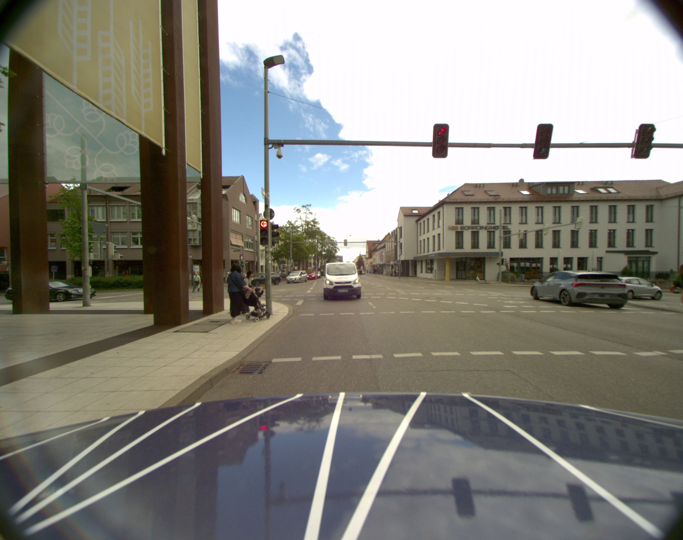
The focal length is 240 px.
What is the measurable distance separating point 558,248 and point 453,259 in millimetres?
12858

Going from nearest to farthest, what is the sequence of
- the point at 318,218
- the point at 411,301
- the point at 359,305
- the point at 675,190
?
the point at 359,305
the point at 411,301
the point at 675,190
the point at 318,218

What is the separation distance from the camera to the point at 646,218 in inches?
1244

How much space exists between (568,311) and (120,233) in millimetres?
45105

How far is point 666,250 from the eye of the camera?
101ft

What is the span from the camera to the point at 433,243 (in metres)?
36.9

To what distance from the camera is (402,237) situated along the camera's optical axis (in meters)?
46.3

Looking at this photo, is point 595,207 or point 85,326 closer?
point 85,326

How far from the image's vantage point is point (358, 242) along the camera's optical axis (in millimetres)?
38183

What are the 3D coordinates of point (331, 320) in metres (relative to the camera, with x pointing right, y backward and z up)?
(-0.36, -7.89, -1.58)

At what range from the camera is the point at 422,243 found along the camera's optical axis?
142 ft

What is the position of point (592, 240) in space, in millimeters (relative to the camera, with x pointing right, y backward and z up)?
(33031, -31774, 4277)

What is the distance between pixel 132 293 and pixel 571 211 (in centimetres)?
5174

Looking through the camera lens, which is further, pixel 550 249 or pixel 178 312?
pixel 550 249

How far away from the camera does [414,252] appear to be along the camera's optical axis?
44.7 metres

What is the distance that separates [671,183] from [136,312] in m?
58.3

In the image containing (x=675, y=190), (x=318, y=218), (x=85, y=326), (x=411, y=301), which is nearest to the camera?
(x=85, y=326)

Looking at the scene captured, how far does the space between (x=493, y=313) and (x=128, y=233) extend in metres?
41.6

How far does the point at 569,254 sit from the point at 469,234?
1325 centimetres

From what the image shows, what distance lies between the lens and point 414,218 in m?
44.5

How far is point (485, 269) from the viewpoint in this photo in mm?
32289

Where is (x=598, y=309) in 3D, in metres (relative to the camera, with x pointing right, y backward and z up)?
(10.60, -9.93, -1.53)
